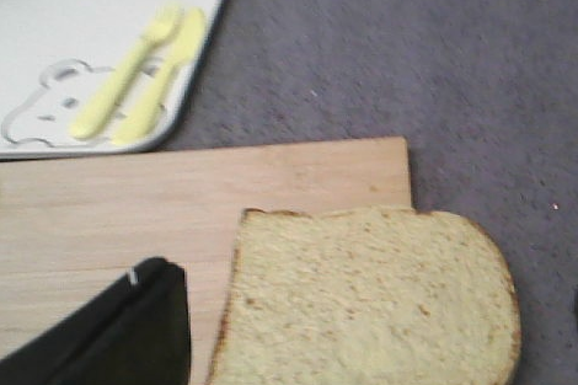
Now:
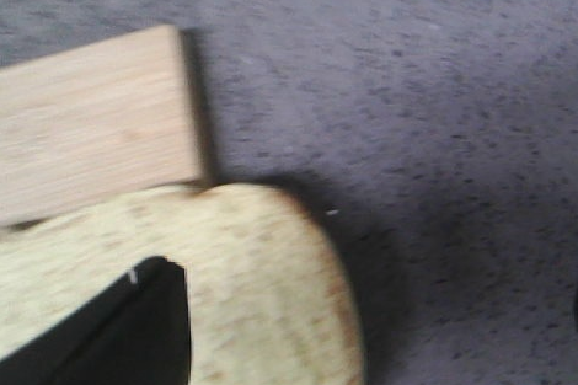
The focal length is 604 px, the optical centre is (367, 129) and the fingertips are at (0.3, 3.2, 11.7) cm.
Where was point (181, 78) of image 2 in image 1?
[406, 165]
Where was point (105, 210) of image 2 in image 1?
[364, 211]
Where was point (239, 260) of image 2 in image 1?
[446, 252]
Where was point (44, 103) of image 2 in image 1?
[321, 164]
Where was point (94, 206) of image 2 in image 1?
[357, 208]
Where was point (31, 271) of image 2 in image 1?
[316, 235]
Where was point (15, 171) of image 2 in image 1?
[299, 193]
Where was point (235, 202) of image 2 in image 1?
[444, 220]
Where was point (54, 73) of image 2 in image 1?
[330, 150]
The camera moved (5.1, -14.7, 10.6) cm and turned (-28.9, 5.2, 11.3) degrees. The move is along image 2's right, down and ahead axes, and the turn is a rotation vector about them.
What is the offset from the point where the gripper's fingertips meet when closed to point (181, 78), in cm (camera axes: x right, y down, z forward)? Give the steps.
In image 1: (406, 165)
Lens distortion: small
Without the rotation = (406, 165) rotated by (28.9, -5.2, -11.3) degrees = (326, -161)
Shift in y = -161 − 78 = -239 px
Pixels from centre = -161 − 129 = -290 px
Depth = (focal length × move down − pixels from centre × move ahead) ÷ shift = (604 × (-14.7) − (-290) × 10.6) ÷ (-239) = (-8878.8 − (-3074)) ÷ (-239) = -5804.8 ÷ (-239) = 24.3 cm
Right of the camera = (x − centre x) × depth ÷ focal length = (181 − 367) × 24.3 ÷ 604 = -7.5 cm
Down from the camera = (y − centre y) × depth ÷ focal length = (78 − 129) × 24.3 ÷ 604 = -2.1 cm
Offset = (right, down, depth) − fingertips = (-7.5, -2.1, 24.3) − (0.3, 3.2, 11.7) = (-7.8, -5.3, 12.6) cm
Between the fingers? no
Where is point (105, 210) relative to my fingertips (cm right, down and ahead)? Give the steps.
In image 1: (364, 211)
Lens distortion: small
Without the rotation = (364, 211) rotated by (28.9, -5.2, -11.3) degrees = (292, -99)
Shift in y = -99 − 210 = -309 px
Pixels from centre = -99 − 129 = -228 px
Depth = (focal length × move down − pixels from centre × move ahead) ÷ shift = (604 × (-14.7) − (-228) × 10.6) ÷ (-309) = (-8878.8 − (-2416.8)) ÷ (-309) = -6462 ÷ (-309) = 20.9 cm
Right of the camera = (x − centre x) × depth ÷ focal length = (105 − 367) × 20.9 ÷ 604 = -9.1 cm
Down from the camera = (y − centre y) × depth ÷ focal length = (210 − 129) × 20.9 ÷ 604 = 2.8 cm
Offset = (right, down, depth) − fingertips = (-9.1, 2.8, 20.9) − (0.3, 3.2, 11.7) = (-9.4, -0.4, 9.2) cm
Between the fingers? no
